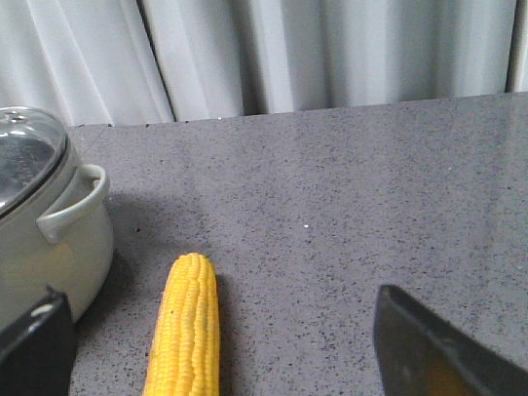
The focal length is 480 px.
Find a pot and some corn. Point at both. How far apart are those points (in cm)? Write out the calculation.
Pot: at (7, 220), depth ≈ 33.0 cm
Corn: at (180, 394), depth ≈ 29.0 cm
Gap across the image ≈ 16.0 cm
Depth gap = 33.0 - 29.0 = 4.0 cm
Straight-line distance = sqrt(gap across the image^2 + depth gap^2) = sqrt(16.0^2 + 4.0^2) = 16.5 cm
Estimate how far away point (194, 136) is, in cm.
67.1
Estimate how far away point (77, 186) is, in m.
0.386
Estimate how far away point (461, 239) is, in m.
0.413
